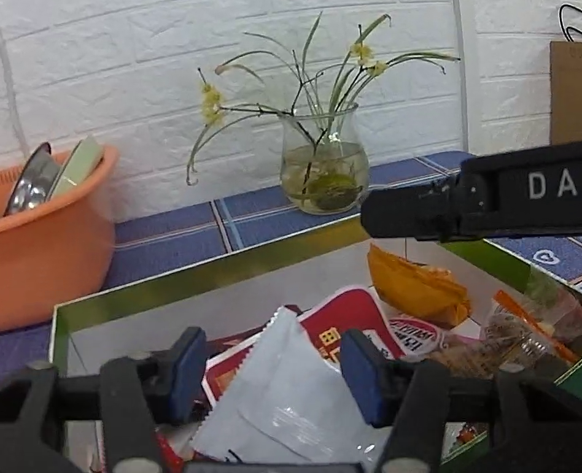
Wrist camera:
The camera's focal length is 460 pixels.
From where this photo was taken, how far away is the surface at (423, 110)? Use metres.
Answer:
roughly 0.677 metres
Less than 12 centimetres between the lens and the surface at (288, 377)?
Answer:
no
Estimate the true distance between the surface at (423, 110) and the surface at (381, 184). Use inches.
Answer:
roughly 6.5 inches
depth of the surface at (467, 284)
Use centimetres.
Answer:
roughly 31.5 centimetres
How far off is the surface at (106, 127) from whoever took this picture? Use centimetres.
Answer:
roughly 56.3 centimetres
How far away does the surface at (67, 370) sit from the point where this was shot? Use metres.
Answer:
roughly 0.250 metres
